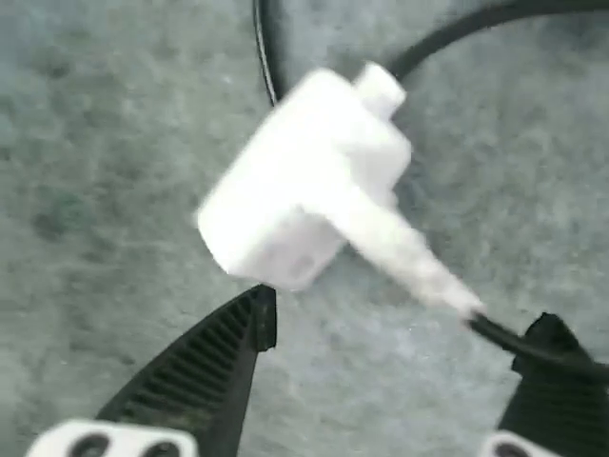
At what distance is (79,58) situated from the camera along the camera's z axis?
0.11 meters

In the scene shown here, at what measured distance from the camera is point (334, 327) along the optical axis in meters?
0.14

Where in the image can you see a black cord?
(519, 347)

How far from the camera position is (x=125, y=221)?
0.13 metres

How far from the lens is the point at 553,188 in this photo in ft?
0.39

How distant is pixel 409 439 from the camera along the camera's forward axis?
0.15 m

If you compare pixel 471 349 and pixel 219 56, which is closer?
pixel 219 56

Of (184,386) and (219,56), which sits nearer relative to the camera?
(184,386)

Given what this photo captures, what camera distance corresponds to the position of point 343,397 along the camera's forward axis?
0.15m

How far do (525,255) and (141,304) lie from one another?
0.12 m

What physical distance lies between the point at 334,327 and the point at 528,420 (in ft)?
0.22

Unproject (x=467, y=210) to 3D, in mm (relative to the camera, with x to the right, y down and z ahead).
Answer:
(44, -5, 123)

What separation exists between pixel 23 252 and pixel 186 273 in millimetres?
49

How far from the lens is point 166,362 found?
3.60 inches

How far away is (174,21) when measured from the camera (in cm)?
10.7

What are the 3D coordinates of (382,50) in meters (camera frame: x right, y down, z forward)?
(0.017, -0.045, 0.108)

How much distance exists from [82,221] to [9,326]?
4.9cm

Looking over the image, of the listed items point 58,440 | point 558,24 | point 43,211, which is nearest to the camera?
point 58,440
